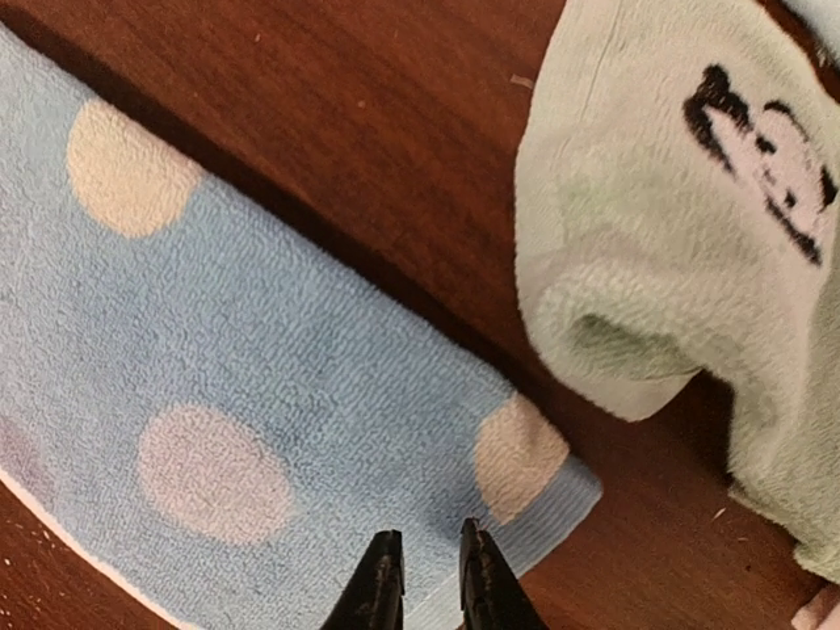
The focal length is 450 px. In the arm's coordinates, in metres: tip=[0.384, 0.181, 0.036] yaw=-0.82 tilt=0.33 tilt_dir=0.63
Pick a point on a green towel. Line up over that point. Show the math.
Green towel: at (677, 164)
Spot straight below the gripper: (430, 510)
Error right in the picture ~ 0.045 m
Error up in the picture ~ 0.082 m
Picture right, in the arm's axes = (cos(yaw), sin(yaw)) = (cos(-0.82), sin(-0.82)) = (0.682, -0.731)
Picture up, in the arm's axes = (-sin(yaw), cos(yaw)) = (0.731, 0.682)
Move = error right * picture right + error up * picture up = 0.045 * (0.682, -0.731) + 0.082 * (0.731, 0.682) = (0.091, 0.023) m
Goal = tip + move = (0.384, 0.181) + (0.091, 0.023) = (0.475, 0.204) m
Length of the move = sqrt(0.091**2 + 0.023**2) = 0.094 m
Lined up already (within 0.02 m)? 0.094 >= 0.02, so no
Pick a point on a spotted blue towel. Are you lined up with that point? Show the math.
Spotted blue towel: at (223, 410)
Spot straight below the gripper: (430, 510)
Error right in the picture ~ -0.053 m
Error up in the picture ~ 0.029 m
Picture right, in the arm's axes = (cos(yaw), sin(yaw)) = (cos(-0.82), sin(-0.82)) = (0.682, -0.731)
Picture up, in the arm's axes = (-sin(yaw), cos(yaw)) = (0.731, 0.682)
Move = error right * picture right + error up * picture up = -0.053 * (0.682, -0.731) + 0.029 * (0.731, 0.682) = (-0.015, 0.059) m
Goal = tip + move = (0.384, 0.181) + (-0.015, 0.059) = (0.369, 0.240) m
Length of the move = sqrt((-0.015)**2 + 0.059**2) = 0.061 m
Lined up (within 0.02 m)? 0.061 >= 0.02, so no
